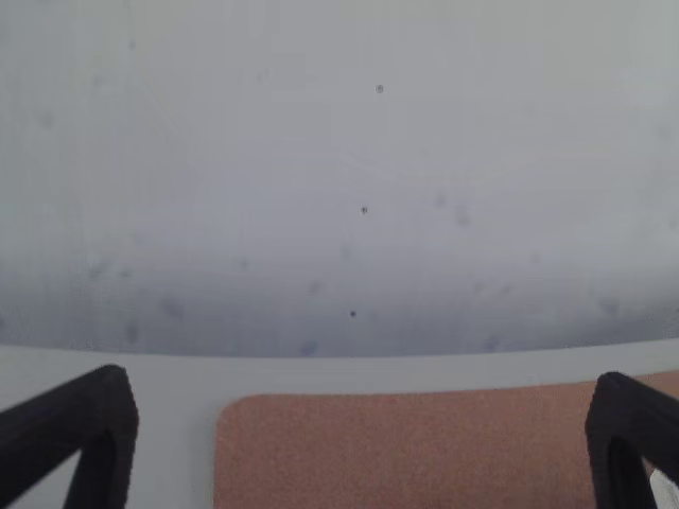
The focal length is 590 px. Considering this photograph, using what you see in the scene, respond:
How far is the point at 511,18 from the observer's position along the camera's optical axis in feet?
2.059

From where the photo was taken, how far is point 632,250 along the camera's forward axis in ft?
2.681

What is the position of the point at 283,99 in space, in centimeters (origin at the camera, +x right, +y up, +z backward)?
(-9.4, 19.0, -64.4)

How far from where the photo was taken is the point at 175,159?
659 millimetres

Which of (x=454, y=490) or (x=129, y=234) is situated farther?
(x=129, y=234)

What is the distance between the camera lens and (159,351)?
0.783 m

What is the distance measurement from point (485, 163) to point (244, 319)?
0.378m

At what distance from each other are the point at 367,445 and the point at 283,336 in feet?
1.388

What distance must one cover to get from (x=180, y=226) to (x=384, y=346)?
1.086ft

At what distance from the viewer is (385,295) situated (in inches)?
31.10

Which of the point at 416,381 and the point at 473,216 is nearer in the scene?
the point at 416,381

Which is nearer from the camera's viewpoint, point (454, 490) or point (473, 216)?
point (454, 490)

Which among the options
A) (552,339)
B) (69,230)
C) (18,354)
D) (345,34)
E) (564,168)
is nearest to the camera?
(18,354)

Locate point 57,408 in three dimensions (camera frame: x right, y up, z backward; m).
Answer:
(-0.044, -0.021, -0.070)

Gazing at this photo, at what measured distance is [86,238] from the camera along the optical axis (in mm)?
686

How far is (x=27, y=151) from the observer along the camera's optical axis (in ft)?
2.015

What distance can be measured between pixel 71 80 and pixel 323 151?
1.081 ft

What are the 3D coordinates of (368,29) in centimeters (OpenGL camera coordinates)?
(0.3, 26.7, -61.6)

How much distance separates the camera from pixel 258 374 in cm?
45.0

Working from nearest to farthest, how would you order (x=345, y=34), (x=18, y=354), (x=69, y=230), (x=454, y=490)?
(x=454, y=490)
(x=18, y=354)
(x=345, y=34)
(x=69, y=230)

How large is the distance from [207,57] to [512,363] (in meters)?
0.459

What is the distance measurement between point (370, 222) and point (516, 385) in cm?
33.1

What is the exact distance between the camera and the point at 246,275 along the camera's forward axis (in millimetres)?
747
